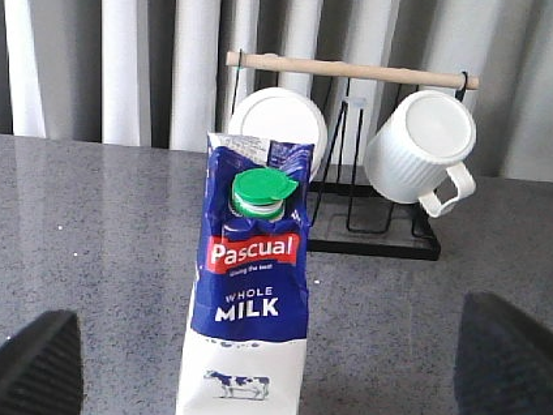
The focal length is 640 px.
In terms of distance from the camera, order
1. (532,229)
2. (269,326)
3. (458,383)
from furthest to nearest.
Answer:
(532,229)
(269,326)
(458,383)

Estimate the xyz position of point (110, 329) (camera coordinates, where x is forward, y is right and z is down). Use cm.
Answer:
(52.1, -13.3, 9.7)

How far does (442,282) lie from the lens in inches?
24.76

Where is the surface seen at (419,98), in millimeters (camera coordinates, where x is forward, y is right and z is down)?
(586, 132, -101)

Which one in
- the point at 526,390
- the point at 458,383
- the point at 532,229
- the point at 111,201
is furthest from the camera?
the point at 532,229

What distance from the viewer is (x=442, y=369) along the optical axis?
52.5 cm

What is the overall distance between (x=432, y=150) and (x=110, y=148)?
1.356 ft

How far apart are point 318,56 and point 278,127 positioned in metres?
0.27

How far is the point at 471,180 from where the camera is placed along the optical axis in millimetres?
579

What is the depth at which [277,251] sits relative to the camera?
1.156 feet

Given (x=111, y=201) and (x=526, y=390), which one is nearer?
(x=526, y=390)

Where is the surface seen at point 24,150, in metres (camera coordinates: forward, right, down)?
(0.763, -0.298, -0.067)

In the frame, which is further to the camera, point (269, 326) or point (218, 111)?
point (218, 111)

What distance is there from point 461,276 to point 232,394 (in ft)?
1.09

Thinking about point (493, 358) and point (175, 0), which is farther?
point (175, 0)

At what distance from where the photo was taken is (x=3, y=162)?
0.73 metres

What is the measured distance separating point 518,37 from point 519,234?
251mm

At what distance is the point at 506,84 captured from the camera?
0.82m

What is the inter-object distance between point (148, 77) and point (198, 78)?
6.3cm

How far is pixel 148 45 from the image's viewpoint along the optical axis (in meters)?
0.76

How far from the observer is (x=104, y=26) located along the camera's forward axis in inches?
29.41

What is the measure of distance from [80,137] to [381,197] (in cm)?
39.5

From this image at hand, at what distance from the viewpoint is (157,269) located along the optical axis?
0.60 meters
